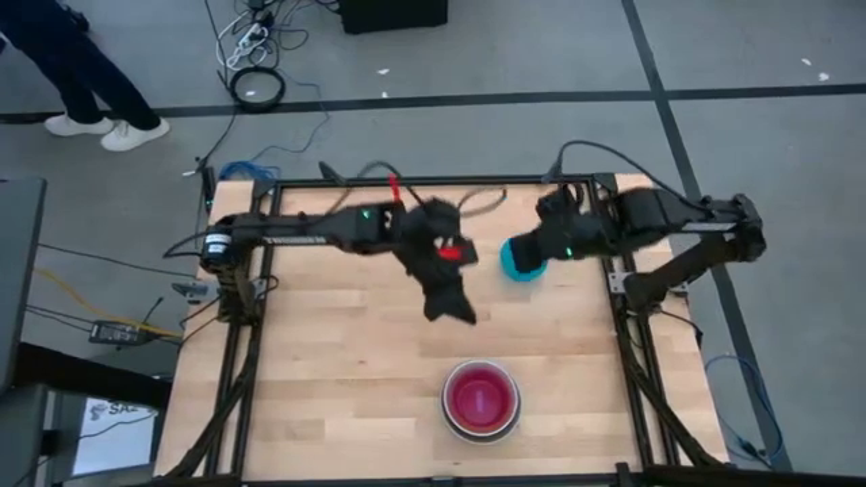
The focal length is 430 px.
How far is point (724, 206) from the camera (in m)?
0.617
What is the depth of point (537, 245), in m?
0.692
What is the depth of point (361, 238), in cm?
63.5
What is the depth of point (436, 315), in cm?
63.4
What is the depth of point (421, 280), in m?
0.695
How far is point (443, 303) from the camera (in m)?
0.628
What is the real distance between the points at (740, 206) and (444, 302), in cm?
45.4
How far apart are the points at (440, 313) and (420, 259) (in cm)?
9.7
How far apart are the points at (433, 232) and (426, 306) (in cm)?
11.0
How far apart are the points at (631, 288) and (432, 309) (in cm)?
51.7
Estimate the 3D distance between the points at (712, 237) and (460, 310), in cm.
45.0
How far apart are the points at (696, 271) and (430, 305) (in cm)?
51.3
